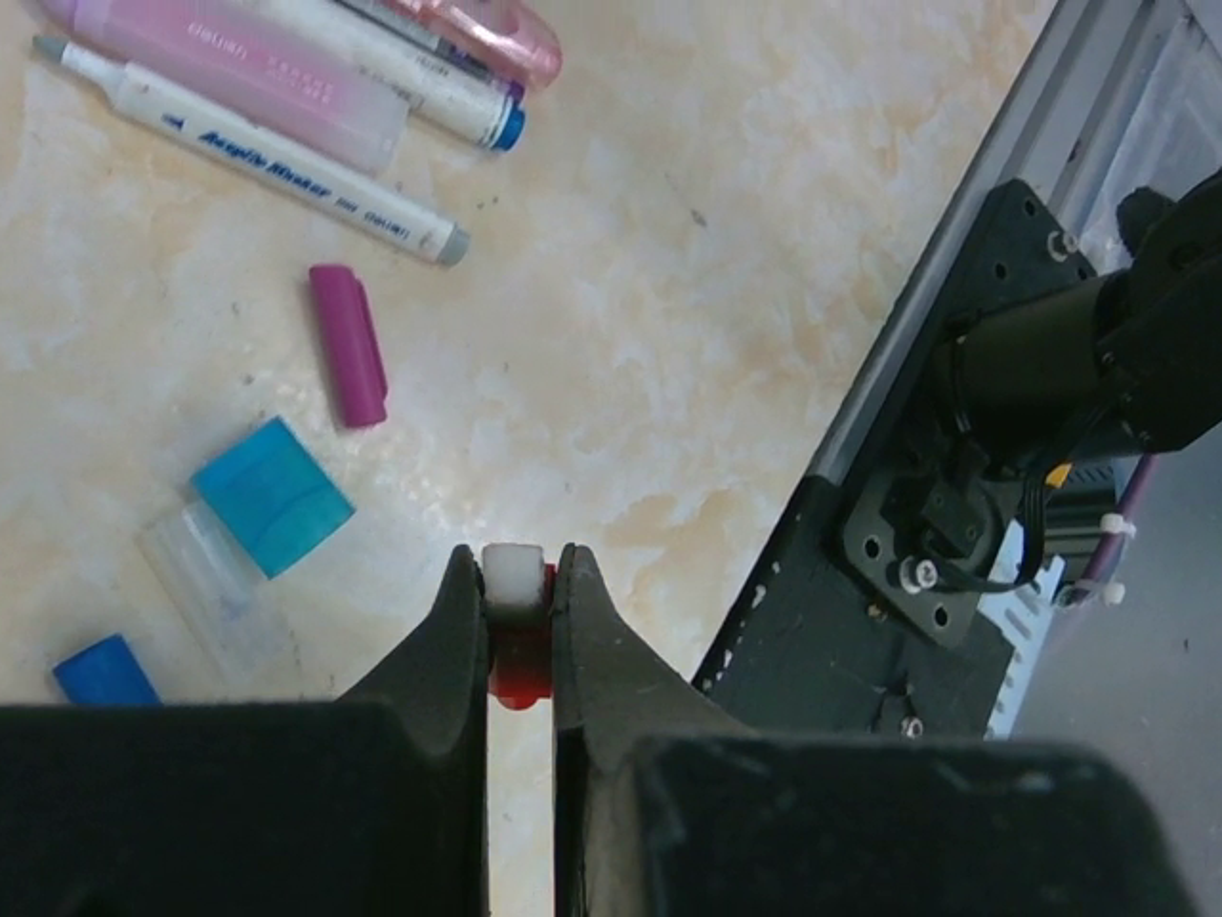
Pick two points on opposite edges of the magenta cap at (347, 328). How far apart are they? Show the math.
Physical size: about 4.2 cm
Edges: (333, 264), (369, 424)
Size in pixels = sqrt((369 - 333)^2 + (424 - 264)^2) = 164 px
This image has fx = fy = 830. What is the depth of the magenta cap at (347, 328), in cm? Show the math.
Depth = focal length * physical size / size in pixels = 830 * 4.2 / 164 = 21.3 cm
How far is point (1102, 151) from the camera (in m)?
0.395
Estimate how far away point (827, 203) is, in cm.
30.9
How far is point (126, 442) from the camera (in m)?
0.193
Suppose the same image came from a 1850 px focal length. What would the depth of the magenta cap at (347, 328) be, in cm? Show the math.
Depth = focal length * physical size / size in pixels = 1850 * 4.2 / 164 = 47.4 cm
